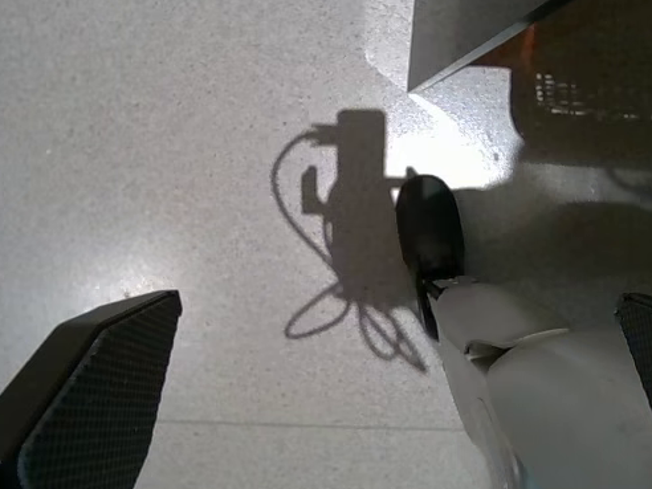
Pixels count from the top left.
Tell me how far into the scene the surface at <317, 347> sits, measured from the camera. Roughly 62.9 cm.
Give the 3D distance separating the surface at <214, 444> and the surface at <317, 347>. Roughly 19.3 cm.
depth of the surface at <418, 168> Roughly 58.6 cm.
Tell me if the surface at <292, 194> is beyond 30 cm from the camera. Yes.
